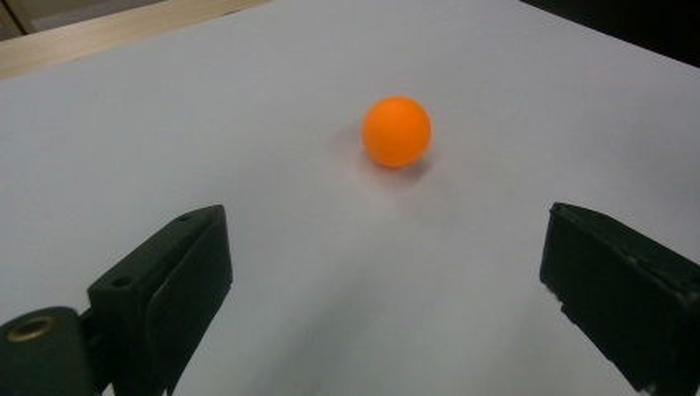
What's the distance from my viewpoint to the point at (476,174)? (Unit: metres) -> about 0.221 m
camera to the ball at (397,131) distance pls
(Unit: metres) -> about 0.192 m
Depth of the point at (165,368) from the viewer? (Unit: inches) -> about 2.5 in
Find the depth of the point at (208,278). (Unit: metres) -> about 0.077 m
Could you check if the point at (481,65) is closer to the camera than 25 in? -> yes
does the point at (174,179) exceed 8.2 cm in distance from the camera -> yes
